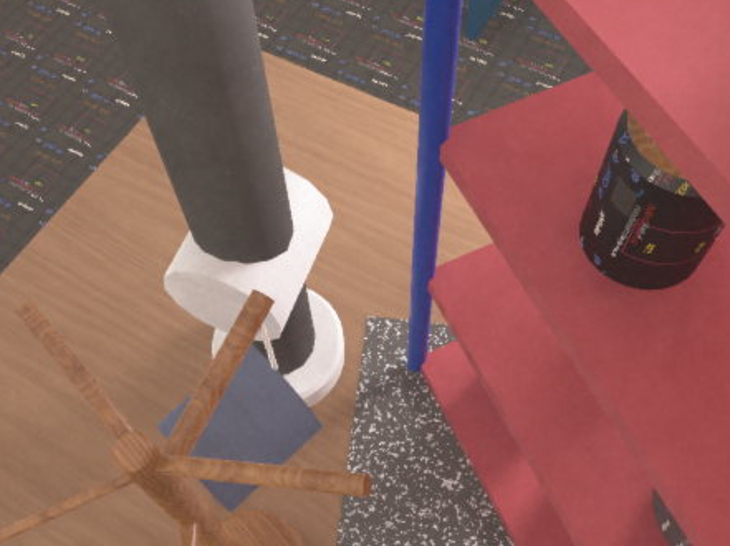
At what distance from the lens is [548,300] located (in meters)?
0.397

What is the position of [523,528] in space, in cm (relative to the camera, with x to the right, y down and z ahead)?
(12.9, 20.9, 65.8)

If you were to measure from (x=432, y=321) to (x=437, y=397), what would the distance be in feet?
0.270

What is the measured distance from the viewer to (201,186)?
0.451 m

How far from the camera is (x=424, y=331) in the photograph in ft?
2.182

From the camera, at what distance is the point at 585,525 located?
1.645 feet

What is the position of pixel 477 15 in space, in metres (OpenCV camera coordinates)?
(0.293, -0.672, 2.042)

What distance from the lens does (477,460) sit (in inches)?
27.00

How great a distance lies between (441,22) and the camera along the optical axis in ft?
1.197

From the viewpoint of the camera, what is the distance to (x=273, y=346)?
652 mm

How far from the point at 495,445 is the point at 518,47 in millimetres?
1630

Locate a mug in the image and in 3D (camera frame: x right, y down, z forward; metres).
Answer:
(250, 424), at (-0.068, 0.090, 0.470)

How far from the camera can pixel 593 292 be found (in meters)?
0.398

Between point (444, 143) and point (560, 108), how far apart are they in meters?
0.072

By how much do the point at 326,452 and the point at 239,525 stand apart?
98mm
